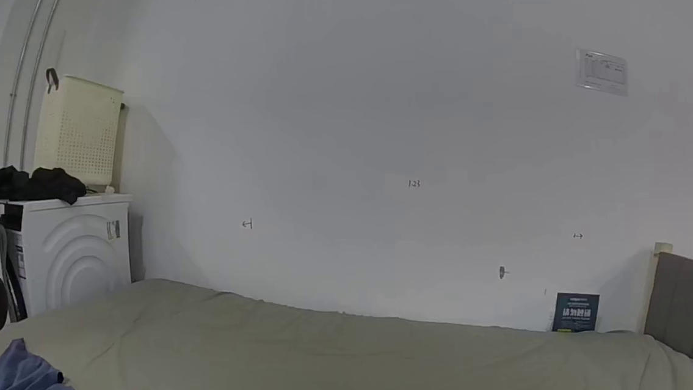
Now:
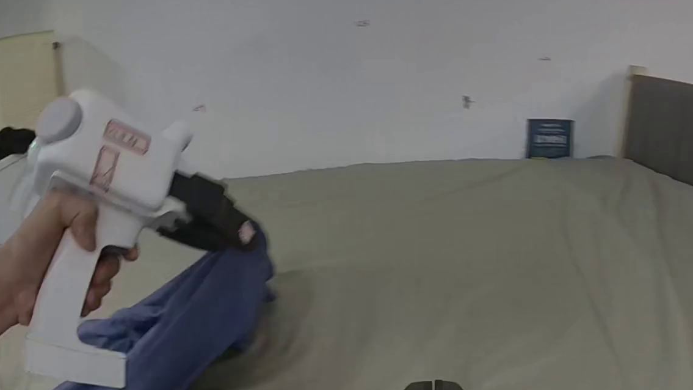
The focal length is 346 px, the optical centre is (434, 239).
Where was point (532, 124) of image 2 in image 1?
[561, 298]
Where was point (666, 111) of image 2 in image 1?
[688, 291]
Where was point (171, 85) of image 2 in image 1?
[224, 194]
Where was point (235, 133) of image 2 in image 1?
[277, 259]
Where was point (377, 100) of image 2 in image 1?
[418, 259]
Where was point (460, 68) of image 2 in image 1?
[499, 239]
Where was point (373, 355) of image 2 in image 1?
out of view
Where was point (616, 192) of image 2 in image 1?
[637, 375]
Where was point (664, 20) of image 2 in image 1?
[691, 194]
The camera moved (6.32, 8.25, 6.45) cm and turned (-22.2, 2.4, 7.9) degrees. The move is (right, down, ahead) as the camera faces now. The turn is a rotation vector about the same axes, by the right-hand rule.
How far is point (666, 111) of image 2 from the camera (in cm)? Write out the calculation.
Same point in image 1: (688, 291)
Lens distortion: too large to triangulate
Estimated depth ≈ 84.9 cm
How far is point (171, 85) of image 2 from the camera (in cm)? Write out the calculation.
Same point in image 1: (224, 194)
Lens distortion: too large to triangulate
Estimated depth ≈ 99.8 cm
